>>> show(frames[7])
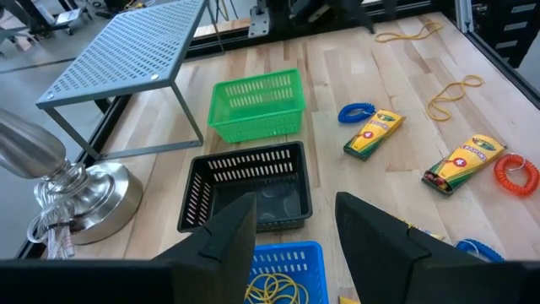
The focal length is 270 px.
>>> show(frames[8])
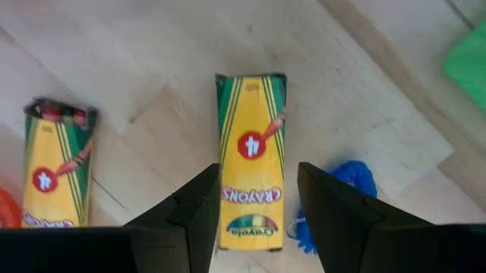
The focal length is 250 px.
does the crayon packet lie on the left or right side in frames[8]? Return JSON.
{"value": "left"}
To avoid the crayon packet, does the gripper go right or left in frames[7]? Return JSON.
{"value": "left"}
